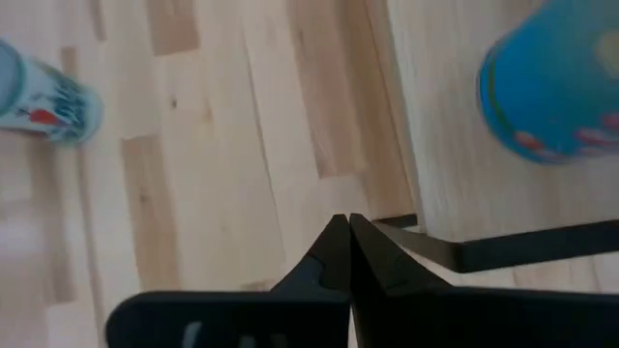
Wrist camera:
### What is the distance between the camera and point (191, 72)? A rough figure will do. Write numbers in words.
thirty centimetres

### How much further away from here is point (334, 206) than point (341, 302)? A rough figure will do. Write numbers in words.
twenty-five centimetres

### Which of point (15, 293) or point (36, 126) is the shorter distance from the camera?
point (36, 126)

### How far back from the lens is point (138, 122)? A rough figure will do. Write numbers in words.
twenty-nine centimetres

